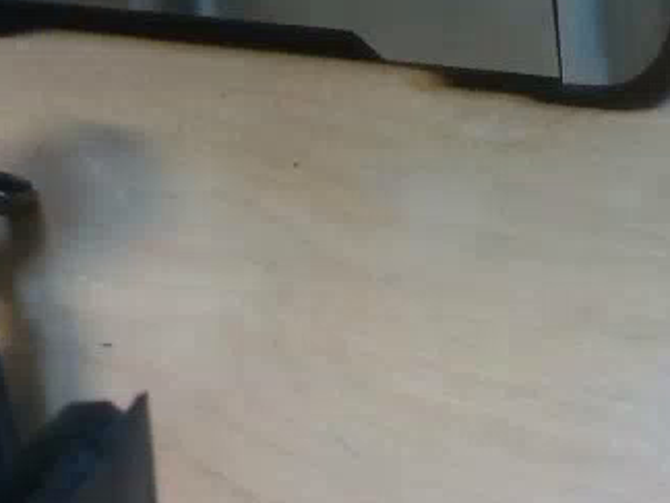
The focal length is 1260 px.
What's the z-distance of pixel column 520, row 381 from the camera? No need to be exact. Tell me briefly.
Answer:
It's roughly 13 inches from the lens.
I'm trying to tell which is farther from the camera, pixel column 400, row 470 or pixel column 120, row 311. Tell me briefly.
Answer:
That's pixel column 120, row 311.
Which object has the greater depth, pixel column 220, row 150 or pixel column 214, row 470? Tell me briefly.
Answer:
That would be pixel column 220, row 150.
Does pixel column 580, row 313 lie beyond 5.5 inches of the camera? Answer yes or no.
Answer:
Yes
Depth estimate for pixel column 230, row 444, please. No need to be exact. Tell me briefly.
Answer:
Somewhere near 13 inches.
